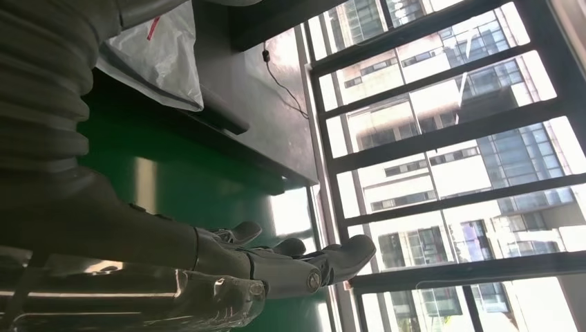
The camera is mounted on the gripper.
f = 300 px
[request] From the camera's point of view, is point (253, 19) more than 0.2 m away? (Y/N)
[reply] Y
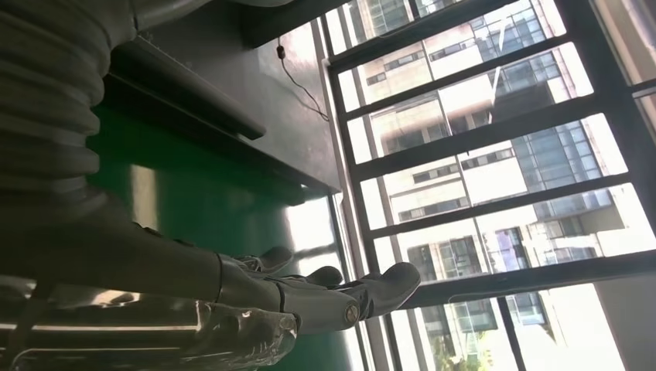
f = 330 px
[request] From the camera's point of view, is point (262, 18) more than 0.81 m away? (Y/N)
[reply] N
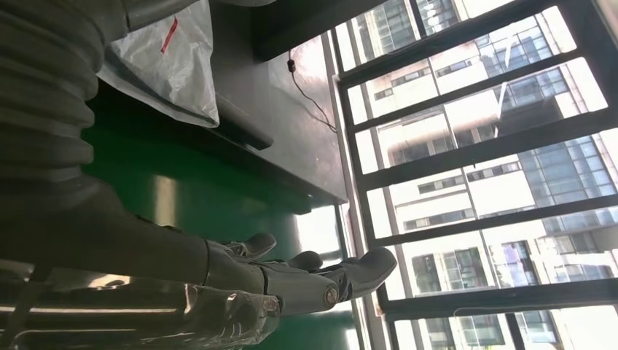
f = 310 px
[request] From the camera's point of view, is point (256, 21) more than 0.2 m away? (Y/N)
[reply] Y
